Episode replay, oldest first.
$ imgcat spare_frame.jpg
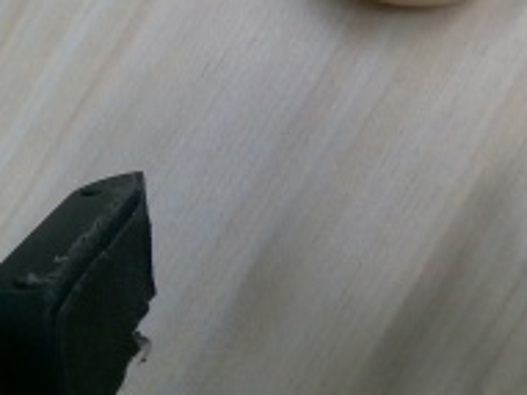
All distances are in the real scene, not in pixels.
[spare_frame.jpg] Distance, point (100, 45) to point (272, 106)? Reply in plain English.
Estimated: 4.6 centimetres.
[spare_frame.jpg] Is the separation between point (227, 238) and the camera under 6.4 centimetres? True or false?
False
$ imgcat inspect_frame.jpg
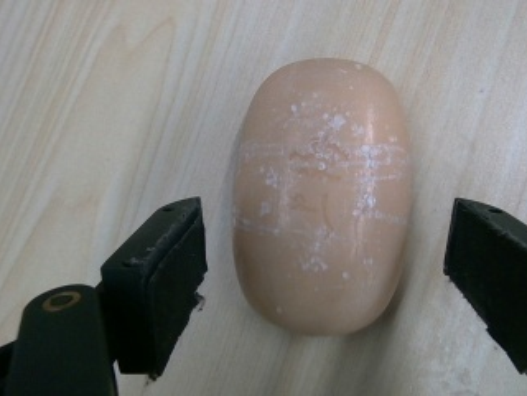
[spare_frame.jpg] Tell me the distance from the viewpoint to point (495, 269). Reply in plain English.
12.3 centimetres from the camera.
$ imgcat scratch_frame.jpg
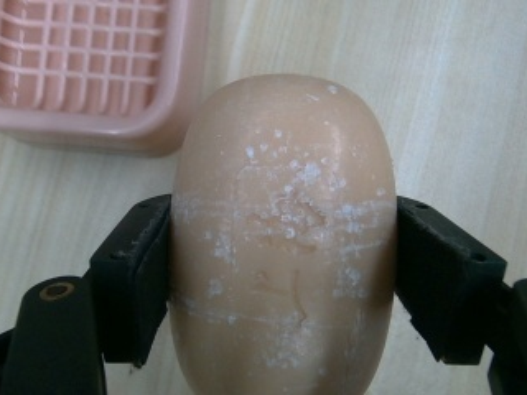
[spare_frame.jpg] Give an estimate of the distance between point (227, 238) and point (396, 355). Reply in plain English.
roughly 4.4 centimetres
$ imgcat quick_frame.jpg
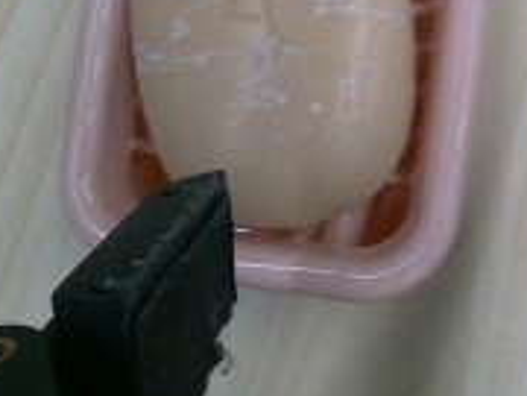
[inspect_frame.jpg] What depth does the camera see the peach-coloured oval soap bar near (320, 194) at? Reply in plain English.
Somewhere near 10.8 centimetres.
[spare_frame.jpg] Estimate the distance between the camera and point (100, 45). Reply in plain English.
About 14.8 centimetres from the camera.
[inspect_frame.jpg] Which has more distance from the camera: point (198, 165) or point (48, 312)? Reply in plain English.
Point (198, 165) is farther.
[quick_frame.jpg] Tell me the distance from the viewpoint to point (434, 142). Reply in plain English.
It's 12.5 centimetres away.
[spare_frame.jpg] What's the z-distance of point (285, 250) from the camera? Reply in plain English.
Roughly 13.2 centimetres from the viewpoint.
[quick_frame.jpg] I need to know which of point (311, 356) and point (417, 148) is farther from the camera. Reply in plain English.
Point (311, 356) is deeper.
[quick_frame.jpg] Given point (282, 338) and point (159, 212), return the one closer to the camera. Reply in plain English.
Point (159, 212) sits closer.
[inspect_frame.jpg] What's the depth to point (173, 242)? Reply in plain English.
Looks like 8.0 centimetres.
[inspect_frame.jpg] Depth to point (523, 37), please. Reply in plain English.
12.3 centimetres from the camera.
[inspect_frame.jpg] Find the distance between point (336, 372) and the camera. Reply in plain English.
Looks like 12.8 centimetres.
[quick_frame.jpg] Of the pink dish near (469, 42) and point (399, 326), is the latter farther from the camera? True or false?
True
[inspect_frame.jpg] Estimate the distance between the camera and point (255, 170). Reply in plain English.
It's 11.5 centimetres away.
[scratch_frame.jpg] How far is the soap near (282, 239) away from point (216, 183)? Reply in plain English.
About 1.8 centimetres, straight-line.
